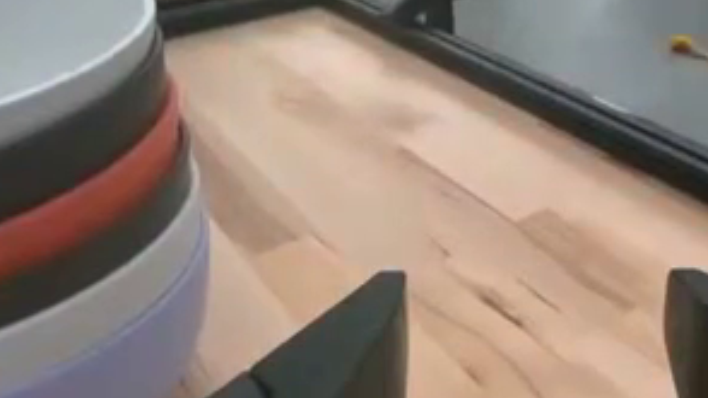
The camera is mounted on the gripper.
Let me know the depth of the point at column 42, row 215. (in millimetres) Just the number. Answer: 212
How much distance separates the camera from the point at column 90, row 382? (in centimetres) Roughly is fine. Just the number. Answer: 23
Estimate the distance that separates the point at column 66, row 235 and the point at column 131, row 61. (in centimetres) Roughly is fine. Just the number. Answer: 5
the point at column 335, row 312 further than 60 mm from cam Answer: Yes
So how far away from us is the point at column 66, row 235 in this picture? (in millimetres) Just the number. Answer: 216
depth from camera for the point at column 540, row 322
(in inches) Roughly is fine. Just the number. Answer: 14
